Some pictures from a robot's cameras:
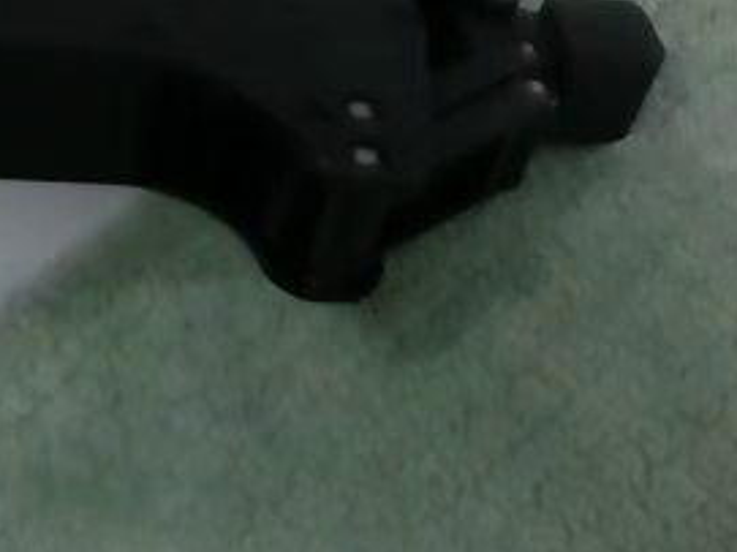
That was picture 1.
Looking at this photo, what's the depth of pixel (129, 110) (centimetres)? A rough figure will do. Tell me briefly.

Its depth is about 24 centimeters.

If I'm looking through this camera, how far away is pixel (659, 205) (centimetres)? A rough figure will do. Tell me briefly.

27 centimeters.

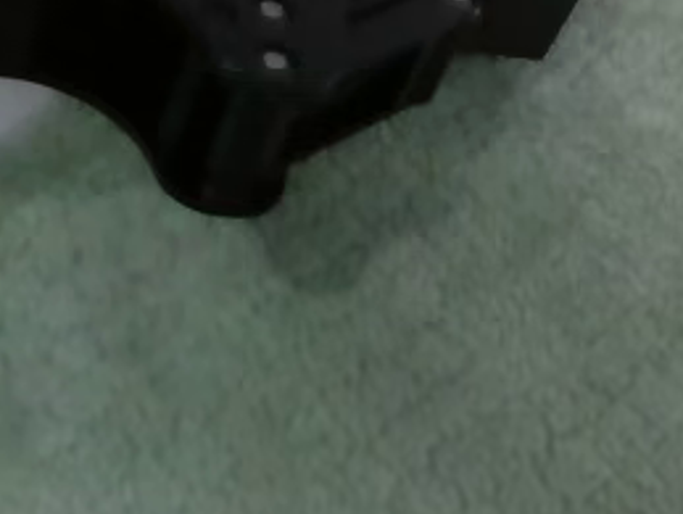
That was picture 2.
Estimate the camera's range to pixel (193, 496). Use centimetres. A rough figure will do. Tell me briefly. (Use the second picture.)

Pixel (193, 496) sits about 23 centimeters away.

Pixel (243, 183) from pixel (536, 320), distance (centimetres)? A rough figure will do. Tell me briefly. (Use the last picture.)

About 5 centimeters, straight-line.

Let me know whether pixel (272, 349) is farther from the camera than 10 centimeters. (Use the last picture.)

Yes

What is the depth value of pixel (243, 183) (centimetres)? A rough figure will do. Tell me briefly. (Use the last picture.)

23 centimeters.

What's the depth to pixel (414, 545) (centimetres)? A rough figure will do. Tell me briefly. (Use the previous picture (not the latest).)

Roughly 25 centimeters.

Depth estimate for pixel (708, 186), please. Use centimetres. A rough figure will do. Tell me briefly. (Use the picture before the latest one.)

Around 27 centimeters.

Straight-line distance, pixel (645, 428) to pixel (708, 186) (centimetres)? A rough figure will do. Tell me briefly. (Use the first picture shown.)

~4 centimeters

